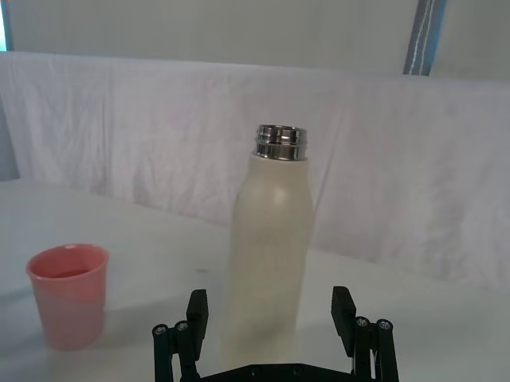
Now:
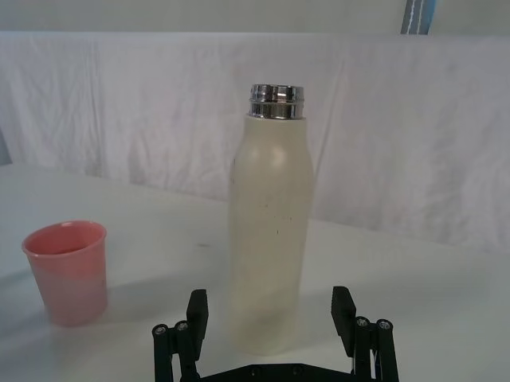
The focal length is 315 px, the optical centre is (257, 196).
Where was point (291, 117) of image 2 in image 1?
[294, 158]
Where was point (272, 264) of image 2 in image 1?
[270, 299]
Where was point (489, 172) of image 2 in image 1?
[487, 211]
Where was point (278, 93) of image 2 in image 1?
[282, 136]
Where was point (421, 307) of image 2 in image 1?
[417, 346]
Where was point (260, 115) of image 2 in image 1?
[265, 155]
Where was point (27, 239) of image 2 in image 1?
[31, 262]
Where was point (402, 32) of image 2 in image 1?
[405, 71]
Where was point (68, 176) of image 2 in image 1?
[73, 193]
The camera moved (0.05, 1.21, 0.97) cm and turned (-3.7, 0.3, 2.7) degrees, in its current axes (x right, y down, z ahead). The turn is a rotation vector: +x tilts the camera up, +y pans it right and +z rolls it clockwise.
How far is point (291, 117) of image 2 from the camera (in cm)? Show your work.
Match in image 1: (294, 158)
Lens distortion: small
With the camera's turn undone = (294, 158) rotated by (3.7, -0.3, -2.7) degrees = (290, 136)
Disparity in y = 136 - 117 = 19 px
Pixels from centre = 136 - 196 = -60 px
Depth = (focal length * move down - pixels from centre * move ahead) / disparity = (315 * 1.21 - (-60) * 0.97) / 19 = (381.15 - (-58.2)) / 19 = 439.35 / 19 = 23.1 cm
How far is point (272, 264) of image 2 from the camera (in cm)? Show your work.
Match in image 1: (270, 299)
Lens distortion: small
With the camera's turn undone = (270, 299) rotated by (3.7, -0.3, -2.7) degrees = (272, 276)
Disparity in y = 276 - 264 = 12 px
Pixels from centre = 276 - 196 = 80 px
Depth = (focal length * move down - pixels from centre * move ahead) / disparity = (315 * 1.21 - 80 * 0.97) / 12 = (381.15 - 77.6) / 12 = 303.55 / 12 = 25.3 cm
